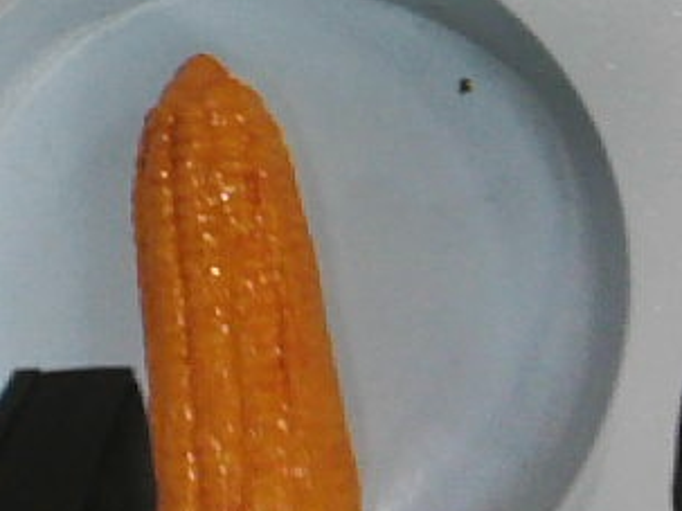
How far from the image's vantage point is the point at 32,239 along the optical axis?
29.4 cm

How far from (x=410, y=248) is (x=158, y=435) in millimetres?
78

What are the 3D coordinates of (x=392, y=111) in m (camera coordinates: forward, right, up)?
(0.284, 0.013, 0.037)

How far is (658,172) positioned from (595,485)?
0.079m

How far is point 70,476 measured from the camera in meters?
0.094

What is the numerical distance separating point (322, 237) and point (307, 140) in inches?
1.00

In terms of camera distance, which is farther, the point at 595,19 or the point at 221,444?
the point at 595,19

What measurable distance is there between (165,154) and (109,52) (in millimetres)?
51

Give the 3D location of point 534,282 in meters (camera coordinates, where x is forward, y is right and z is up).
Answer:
(0.280, 0.049, -0.007)

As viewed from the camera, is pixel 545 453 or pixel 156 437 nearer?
pixel 156 437

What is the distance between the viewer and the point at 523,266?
280 mm

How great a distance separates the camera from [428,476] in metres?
0.281

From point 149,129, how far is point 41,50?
50 millimetres

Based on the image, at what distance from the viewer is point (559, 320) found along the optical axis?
278 millimetres

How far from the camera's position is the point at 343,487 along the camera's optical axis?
25.3cm

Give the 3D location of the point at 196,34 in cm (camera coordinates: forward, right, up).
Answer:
(29.0, -3.8, 5.8)

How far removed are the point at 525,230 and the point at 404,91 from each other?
48mm

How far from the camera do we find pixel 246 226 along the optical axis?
0.251 m

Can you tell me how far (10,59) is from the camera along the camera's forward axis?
0.951 feet

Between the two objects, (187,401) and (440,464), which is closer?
(187,401)

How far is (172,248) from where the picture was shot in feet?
0.829
